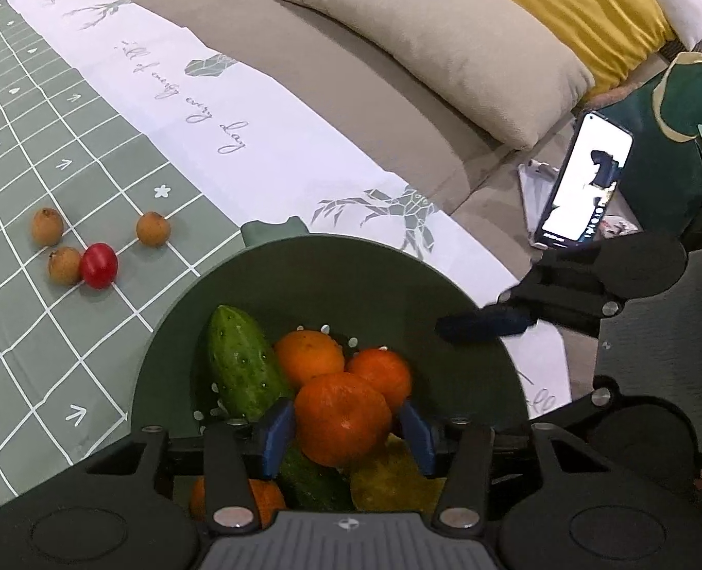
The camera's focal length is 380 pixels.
Find the depth of the point at (460, 84). Answer in cm. 39.5 centimeters.
Which has the larger depth value, the point at (297, 135) or the point at (275, 55)? The point at (275, 55).
Depth estimate for the point at (394, 224), please. Answer in cm. 32.6 centimeters.
Which of the point at (161, 386) and the point at (193, 82) is the camera farther from? The point at (193, 82).
How far does the camera sit from the point at (356, 387), in cm? 14.7 centimeters.
Measure how far the point at (394, 224) and the point at (297, 135) are from each other. Answer in cm. 12.6 centimeters.
